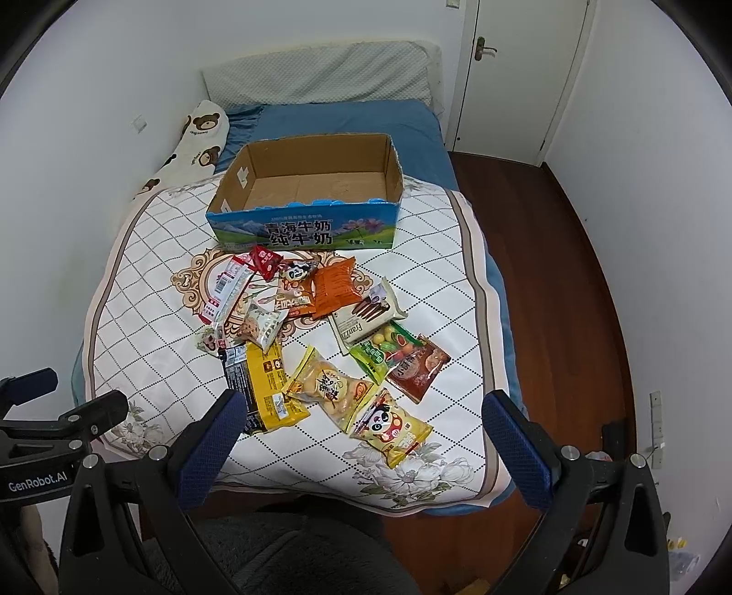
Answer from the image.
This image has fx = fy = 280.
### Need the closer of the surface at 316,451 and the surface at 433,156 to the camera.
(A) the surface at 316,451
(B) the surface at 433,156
A

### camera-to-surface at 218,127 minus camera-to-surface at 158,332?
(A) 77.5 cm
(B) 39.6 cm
A

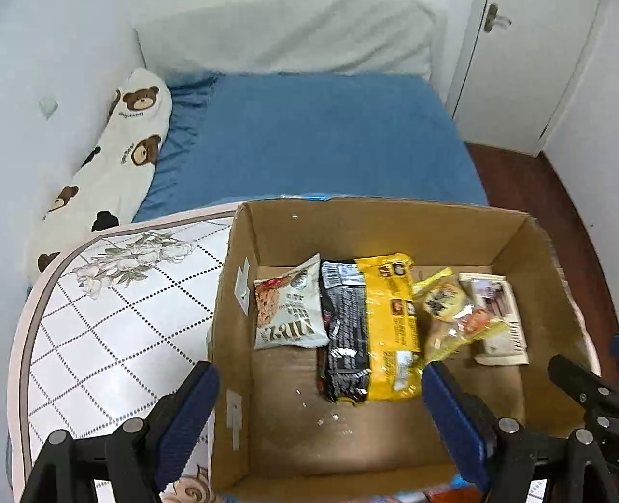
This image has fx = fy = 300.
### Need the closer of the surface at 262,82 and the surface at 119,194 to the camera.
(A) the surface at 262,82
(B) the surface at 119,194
B

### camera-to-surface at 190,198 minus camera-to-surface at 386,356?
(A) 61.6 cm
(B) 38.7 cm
A

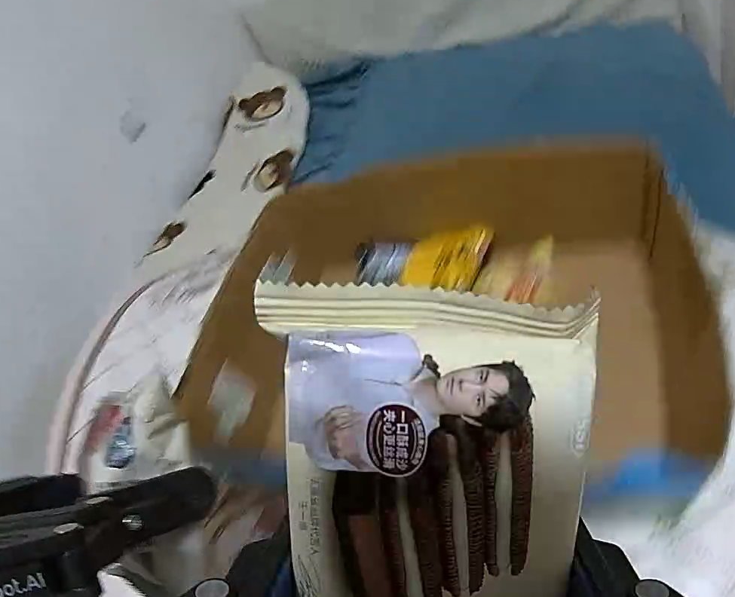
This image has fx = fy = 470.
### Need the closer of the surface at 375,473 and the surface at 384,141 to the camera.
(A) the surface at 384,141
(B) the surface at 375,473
B

